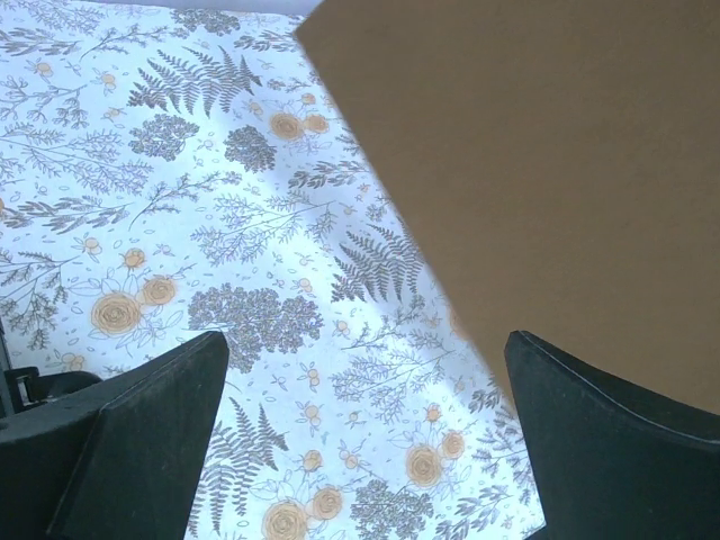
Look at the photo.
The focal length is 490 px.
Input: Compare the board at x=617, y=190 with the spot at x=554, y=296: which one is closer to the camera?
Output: The board at x=617, y=190.
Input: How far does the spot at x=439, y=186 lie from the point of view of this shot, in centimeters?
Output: 38.6 centimetres.
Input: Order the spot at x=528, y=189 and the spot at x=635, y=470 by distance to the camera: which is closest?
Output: The spot at x=635, y=470.
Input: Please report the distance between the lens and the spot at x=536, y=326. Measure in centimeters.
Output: 39.7 centimetres.
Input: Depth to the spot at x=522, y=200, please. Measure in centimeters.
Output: 34.9 centimetres.
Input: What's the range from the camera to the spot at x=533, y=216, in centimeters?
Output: 34.9 centimetres.
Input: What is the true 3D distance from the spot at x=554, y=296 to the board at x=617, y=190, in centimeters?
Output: 9.9 centimetres.
